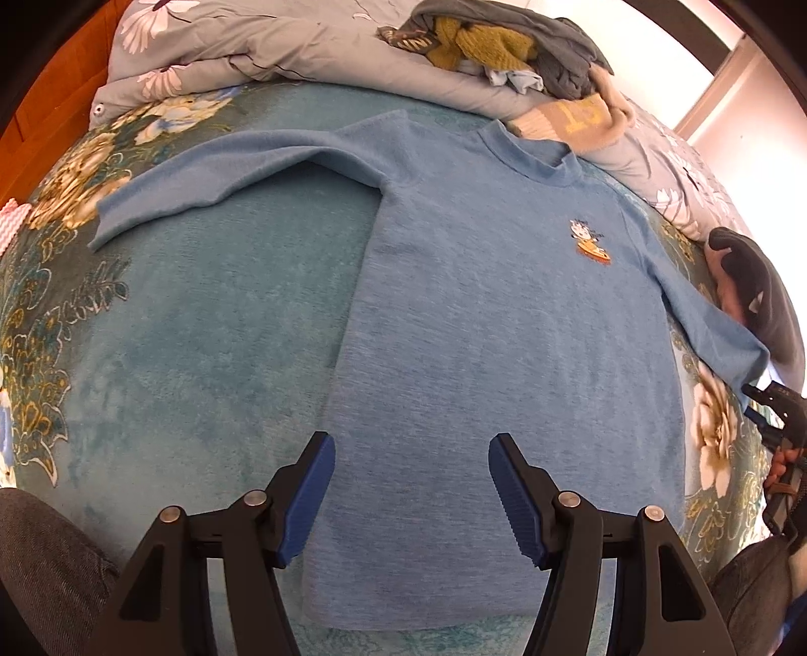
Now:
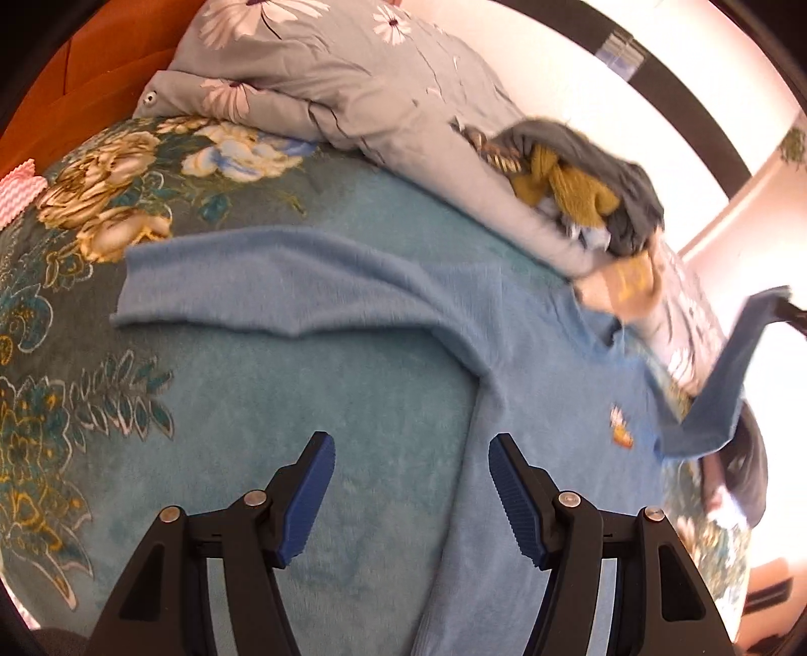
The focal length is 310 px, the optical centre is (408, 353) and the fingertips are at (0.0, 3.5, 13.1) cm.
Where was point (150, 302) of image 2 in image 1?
[115, 223]
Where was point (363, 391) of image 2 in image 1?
[270, 223]
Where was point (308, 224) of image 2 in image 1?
[231, 133]
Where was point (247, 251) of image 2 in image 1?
[184, 167]
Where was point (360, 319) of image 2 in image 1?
[260, 172]
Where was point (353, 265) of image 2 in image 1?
[266, 145]
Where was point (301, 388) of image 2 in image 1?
[220, 234]
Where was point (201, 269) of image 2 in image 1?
[151, 190]
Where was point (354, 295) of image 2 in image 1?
[262, 161]
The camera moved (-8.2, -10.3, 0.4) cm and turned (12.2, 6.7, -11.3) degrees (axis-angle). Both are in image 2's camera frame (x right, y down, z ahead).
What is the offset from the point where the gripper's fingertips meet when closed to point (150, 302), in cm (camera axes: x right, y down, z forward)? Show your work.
In image 1: (115, 223)
Lens distortion: too large to triangulate
Depth ≈ 16.4 cm
Right of the camera ≈ -18.6 cm
Down from the camera ≈ -3.7 cm
From the fingertips = (right, down, depth) - fingertips = (-18.6, -3.7, 16.4) - (0.0, 3.5, 13.1) = (-18.6, -7.2, 3.3) cm
Between the fingers? no
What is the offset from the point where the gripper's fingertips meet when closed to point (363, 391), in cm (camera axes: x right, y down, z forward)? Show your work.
In image 1: (270, 223)
Lens distortion: too large to triangulate
Depth ≈ 20.8 cm
Right of the camera = (x - centre x) × depth / focal length = (363 - 408) × 20.8 / 310 = -3.0 cm
Down from the camera = (y - centre y) × depth / focal length = (391 - 353) × 20.8 / 310 = 2.5 cm
From the fingertips = (right, down, depth) - fingertips = (-3.0, 2.5, 20.8) - (0.0, 3.5, 13.1) = (-3.0, -1.0, 7.7) cm
Between the fingers? no
